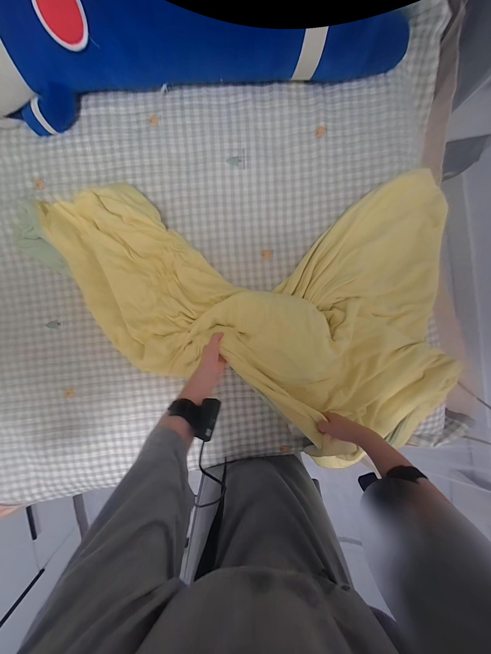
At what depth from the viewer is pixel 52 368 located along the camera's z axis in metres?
0.624

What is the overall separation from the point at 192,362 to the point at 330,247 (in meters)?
0.505

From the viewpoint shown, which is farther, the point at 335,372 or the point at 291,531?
the point at 335,372

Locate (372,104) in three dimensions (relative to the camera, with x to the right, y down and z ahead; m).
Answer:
(0.348, -0.613, 0.572)

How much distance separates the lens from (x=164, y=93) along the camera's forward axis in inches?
22.30

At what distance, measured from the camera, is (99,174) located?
59.4cm

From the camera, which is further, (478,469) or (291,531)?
(478,469)

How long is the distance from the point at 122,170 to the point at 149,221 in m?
0.203

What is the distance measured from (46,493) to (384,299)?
3.784 ft

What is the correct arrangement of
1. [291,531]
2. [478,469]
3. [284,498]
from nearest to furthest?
[291,531] < [284,498] < [478,469]

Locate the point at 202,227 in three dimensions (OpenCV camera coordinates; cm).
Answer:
(-12.8, -29.4, 61.6)

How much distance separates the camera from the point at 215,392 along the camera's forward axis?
0.627 meters

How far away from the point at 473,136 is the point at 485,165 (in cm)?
12.6

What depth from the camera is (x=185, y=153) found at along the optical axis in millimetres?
595

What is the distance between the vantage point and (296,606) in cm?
19.4

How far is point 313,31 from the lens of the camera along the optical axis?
17.82 inches

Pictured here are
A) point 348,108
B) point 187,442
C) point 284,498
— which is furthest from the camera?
point 348,108

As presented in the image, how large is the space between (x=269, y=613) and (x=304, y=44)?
36.96 inches

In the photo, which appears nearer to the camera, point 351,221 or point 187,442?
point 187,442

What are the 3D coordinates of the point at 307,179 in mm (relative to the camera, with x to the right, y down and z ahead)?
(178, -424, 597)

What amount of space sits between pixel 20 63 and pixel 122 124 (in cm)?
20.3

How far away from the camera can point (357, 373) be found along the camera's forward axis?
0.596m

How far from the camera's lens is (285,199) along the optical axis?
60.7 centimetres
